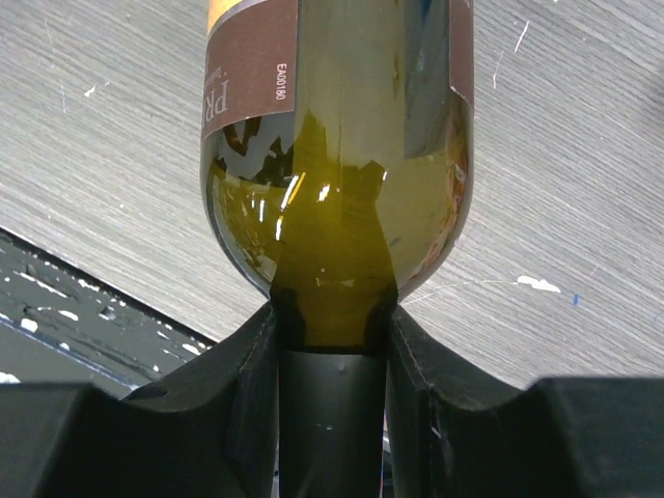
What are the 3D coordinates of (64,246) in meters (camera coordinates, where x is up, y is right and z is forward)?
(0.002, -0.183, 0.309)

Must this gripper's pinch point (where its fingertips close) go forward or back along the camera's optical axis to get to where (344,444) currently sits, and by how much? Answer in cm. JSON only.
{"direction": "back", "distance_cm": 4.0}

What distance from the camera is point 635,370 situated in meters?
0.298

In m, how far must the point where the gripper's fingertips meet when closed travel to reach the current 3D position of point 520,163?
0.177

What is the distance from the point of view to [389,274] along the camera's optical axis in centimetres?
10.6

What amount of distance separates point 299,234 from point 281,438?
54 millimetres

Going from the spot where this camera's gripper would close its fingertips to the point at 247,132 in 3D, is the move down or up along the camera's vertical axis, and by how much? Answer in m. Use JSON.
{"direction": "up", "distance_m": 0.046}

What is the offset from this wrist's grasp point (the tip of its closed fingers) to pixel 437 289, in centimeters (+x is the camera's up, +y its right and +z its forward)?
(-0.7, 7.0, 14.6)

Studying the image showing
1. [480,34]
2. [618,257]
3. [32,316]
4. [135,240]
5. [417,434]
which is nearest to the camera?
[417,434]

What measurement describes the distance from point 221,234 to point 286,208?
2.6 centimetres

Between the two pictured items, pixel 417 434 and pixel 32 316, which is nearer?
pixel 417 434

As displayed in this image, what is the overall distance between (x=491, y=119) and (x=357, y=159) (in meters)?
0.196

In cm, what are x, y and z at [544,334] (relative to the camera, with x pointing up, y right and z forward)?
(-5.8, 14.3, 29.7)

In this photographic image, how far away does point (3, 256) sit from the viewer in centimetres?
31.5

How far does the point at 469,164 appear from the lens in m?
0.110

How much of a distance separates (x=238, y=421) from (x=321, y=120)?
6.1cm

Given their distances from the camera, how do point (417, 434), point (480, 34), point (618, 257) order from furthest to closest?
point (618, 257) → point (480, 34) → point (417, 434)

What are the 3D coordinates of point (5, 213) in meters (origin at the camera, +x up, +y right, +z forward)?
(0.024, -0.221, 0.306)

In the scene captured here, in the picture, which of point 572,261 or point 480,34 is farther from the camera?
point 572,261

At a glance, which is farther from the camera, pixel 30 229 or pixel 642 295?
pixel 30 229

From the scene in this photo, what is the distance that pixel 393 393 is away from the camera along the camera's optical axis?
11.3 cm

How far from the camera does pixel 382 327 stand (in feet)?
0.375

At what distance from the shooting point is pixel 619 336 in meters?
0.292

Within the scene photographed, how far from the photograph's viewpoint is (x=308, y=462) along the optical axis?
110mm

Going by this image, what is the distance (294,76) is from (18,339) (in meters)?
0.341

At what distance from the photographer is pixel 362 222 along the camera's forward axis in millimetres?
98
